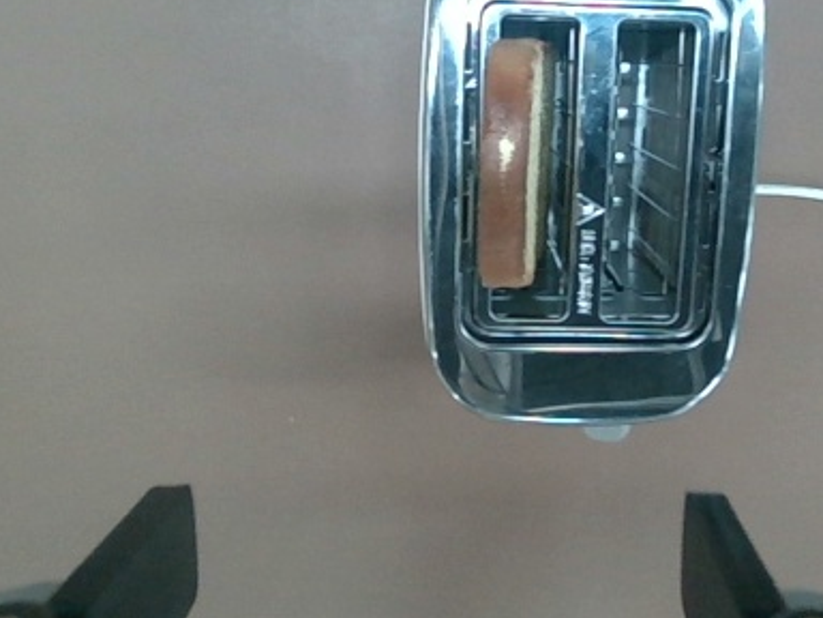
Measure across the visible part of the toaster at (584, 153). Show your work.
Physical size ≈ 15.3 cm
Opposite edges: (420, 144), (754, 163)
Size in pixels = √((754 - 420)² + (163 - 144)²) = 335 px
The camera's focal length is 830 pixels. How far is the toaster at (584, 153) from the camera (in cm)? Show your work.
Distance from the camera = focal length × physical size / size in pixels = 830 × 15.3 / 335 = 37.9 cm
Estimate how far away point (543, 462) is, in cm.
59.7
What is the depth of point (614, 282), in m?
0.41
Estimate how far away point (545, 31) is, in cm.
37.1
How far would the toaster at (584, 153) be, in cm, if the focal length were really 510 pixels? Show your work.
Distance from the camera = focal length × physical size / size in pixels = 510 × 15.3 / 335 = 23.3 cm
